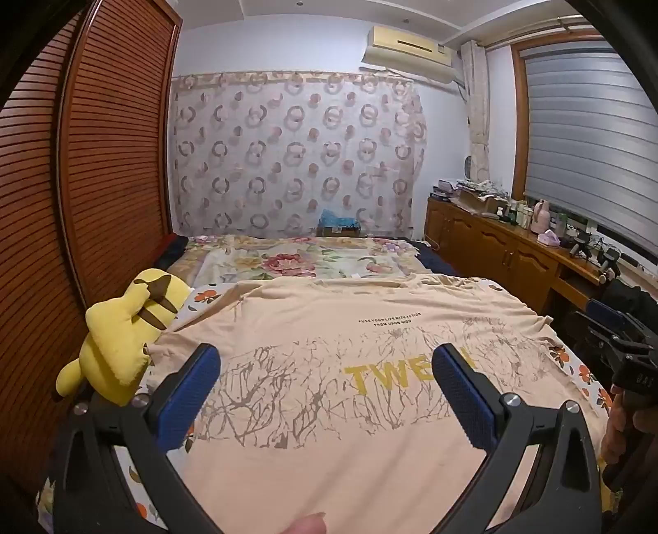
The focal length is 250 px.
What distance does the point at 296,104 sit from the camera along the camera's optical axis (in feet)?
5.680

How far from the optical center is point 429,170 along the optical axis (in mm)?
2111

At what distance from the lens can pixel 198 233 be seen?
205.4 cm

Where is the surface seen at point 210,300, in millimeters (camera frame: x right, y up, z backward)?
(-204, -48, -413)

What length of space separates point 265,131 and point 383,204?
1.211 meters

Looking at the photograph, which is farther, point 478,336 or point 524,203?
point 524,203

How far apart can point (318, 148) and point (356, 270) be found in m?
1.283

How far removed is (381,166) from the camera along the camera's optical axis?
2.032 metres

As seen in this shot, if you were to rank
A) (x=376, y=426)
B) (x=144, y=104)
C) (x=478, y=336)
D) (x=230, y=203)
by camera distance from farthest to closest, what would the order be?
(x=230, y=203) → (x=144, y=104) → (x=478, y=336) → (x=376, y=426)

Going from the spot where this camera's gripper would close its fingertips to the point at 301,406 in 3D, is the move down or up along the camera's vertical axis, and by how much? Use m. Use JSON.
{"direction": "down", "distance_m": 0.103}

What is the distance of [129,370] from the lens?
1.134 ft

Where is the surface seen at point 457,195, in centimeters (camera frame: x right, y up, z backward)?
(108.8, 64.0, -182.8)

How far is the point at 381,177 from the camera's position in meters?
2.071

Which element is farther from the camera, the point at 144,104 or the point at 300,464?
the point at 144,104

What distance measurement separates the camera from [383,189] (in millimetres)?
2118

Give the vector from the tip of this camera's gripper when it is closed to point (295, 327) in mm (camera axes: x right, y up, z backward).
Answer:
(-43, -43, -221)

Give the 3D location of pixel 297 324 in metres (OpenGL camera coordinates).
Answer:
(-0.041, -0.074, -0.360)

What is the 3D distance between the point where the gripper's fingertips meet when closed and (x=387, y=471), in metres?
0.151

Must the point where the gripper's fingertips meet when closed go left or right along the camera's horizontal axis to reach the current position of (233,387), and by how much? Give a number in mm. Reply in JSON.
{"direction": "left", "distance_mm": 101}

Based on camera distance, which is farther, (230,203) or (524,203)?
(230,203)

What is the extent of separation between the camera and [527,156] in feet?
4.492

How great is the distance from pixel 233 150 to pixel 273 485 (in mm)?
2165

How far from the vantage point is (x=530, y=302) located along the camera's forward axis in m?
1.098

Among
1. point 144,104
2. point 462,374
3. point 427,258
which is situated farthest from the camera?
point 427,258

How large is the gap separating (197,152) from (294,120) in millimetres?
858

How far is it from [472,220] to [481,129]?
0.904 meters

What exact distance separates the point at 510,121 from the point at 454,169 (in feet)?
2.713
